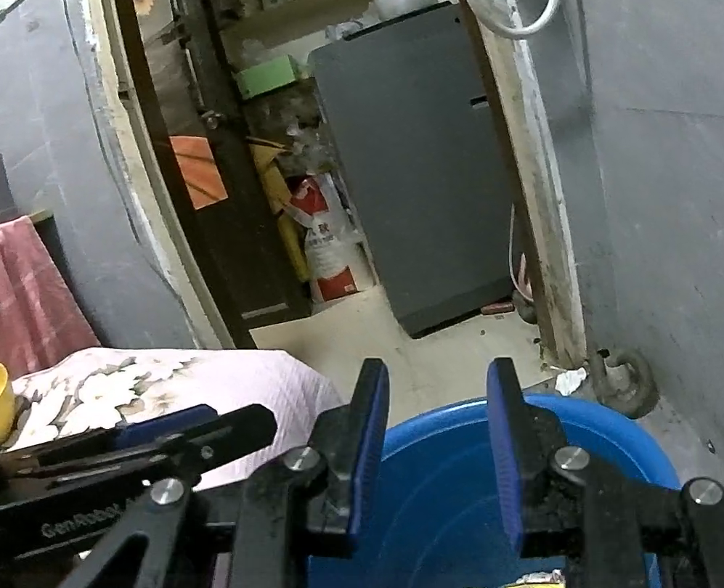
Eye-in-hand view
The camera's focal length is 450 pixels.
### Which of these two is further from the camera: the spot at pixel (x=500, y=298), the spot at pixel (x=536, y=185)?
the spot at pixel (x=500, y=298)

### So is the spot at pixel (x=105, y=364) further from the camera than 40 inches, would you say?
no

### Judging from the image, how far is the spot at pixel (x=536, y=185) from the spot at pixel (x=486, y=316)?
22.4 inches

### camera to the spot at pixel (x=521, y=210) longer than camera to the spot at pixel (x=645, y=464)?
yes

